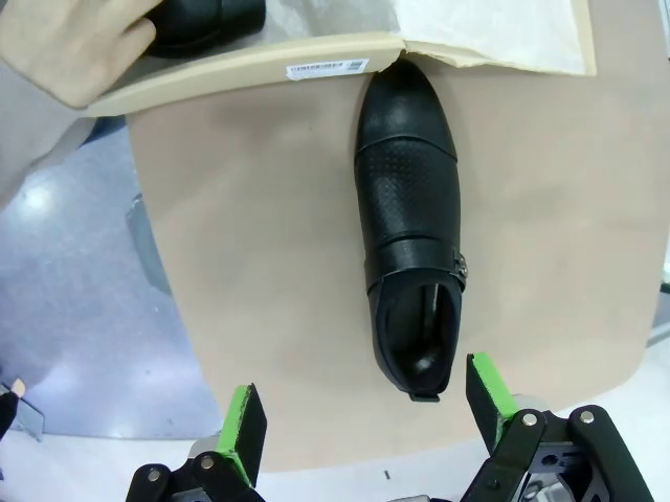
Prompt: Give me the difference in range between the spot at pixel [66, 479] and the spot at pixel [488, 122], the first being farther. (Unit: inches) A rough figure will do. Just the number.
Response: 46

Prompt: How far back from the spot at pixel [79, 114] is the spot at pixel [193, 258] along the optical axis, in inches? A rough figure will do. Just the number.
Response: 6

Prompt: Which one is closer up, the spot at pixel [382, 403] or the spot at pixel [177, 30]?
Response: spot at pixel [177, 30]

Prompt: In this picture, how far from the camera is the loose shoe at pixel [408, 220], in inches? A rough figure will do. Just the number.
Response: 11

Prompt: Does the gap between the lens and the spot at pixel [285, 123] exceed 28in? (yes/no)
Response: No

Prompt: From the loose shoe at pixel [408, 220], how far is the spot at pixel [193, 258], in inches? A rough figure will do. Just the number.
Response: 8

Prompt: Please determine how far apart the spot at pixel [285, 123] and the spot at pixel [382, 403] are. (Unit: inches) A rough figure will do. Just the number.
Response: 13

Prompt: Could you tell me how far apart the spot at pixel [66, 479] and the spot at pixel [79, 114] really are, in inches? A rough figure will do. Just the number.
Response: 90

